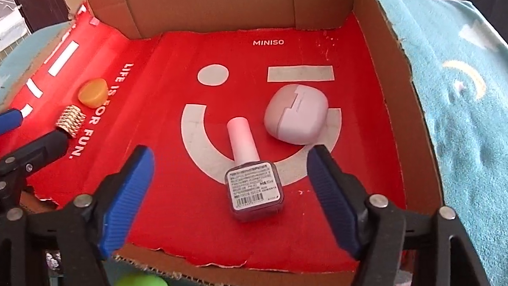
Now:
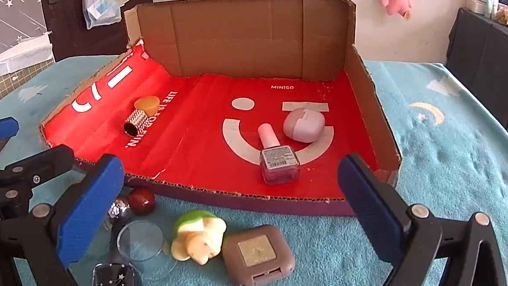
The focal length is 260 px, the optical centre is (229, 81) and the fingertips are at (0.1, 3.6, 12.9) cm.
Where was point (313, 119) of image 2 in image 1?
[309, 105]
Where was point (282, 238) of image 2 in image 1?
out of view
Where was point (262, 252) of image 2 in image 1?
out of view
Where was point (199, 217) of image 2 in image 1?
out of view
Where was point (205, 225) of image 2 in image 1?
out of view
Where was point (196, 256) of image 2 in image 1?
out of view
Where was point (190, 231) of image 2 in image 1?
out of view
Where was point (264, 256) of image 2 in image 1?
out of view
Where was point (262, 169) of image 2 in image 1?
[229, 199]
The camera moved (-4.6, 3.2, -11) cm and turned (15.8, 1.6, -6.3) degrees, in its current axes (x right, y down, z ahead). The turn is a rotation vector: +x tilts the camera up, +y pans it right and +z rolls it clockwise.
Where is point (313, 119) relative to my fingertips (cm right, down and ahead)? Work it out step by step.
Match in image 1: (309, 105)
Lens distortion: small
Corrected for the turn = (309, 105) rotated by (-15.8, -1.6, 6.3) degrees = (299, 190)
Shift in y = 190 − 119 = 71 px
Pixels from centre = 190 − 81 = 109 px
Depth = (focal length × move down − pixels from centre × move ahead) / shift = (260 × 3.2 − 109 × (-11)) / 71 = (832 − (-1199)) / 71 = 2031 / 71 = 28.6 cm
Right of the camera ≈ 9.6 cm
Down from the camera ≈ 4.3 cm
Offset = (right, down, depth) − fingertips = (9.6, 4.3, 28.6) − (0.1, 3.6, 12.9) = (9.5, 0.7, 15.7) cm
Between the fingers? no
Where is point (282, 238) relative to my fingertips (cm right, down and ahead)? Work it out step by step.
Match in image 1: out of view, so can't triangulate
Estimated depth ≈ 16.7 cm
Right of the camera ≈ 4.0 cm
Down from the camera ≈ 11.8 cm
Offset = (right, down, depth) − fingertips = (4.0, 11.8, 16.7) − (0.1, 3.6, 12.9) = (3.9, 8.2, 3.8) cm
Between the fingers? no
